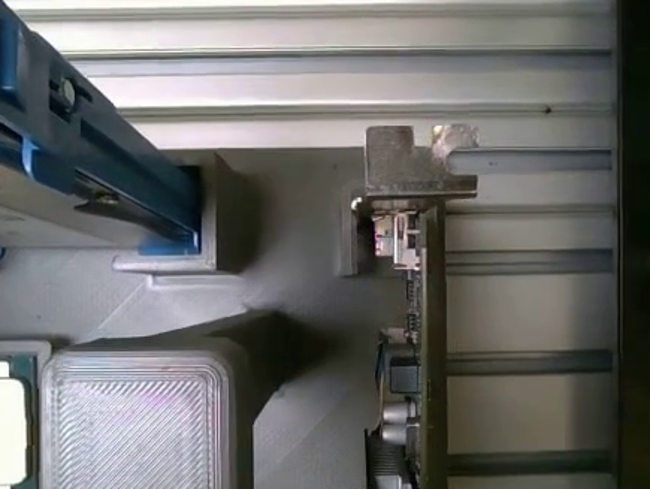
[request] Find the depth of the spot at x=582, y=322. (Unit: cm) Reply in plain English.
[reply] Along the camera's viewing axis, the spot at x=582, y=322 is 21.6 cm out.
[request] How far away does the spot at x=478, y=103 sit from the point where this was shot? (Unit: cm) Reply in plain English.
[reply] Along the camera's viewing axis, the spot at x=478, y=103 is 22.4 cm out.
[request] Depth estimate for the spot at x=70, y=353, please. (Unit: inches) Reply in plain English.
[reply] The depth of the spot at x=70, y=353 is 3.2 in.
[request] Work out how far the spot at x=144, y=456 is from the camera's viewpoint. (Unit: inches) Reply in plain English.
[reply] The camera is separated from the spot at x=144, y=456 by 3.0 in.
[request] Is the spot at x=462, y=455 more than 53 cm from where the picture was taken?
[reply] No.
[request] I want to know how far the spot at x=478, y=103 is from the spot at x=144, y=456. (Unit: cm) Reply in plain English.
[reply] distance from the spot at x=478, y=103 to the spot at x=144, y=456 is roughly 18.7 cm
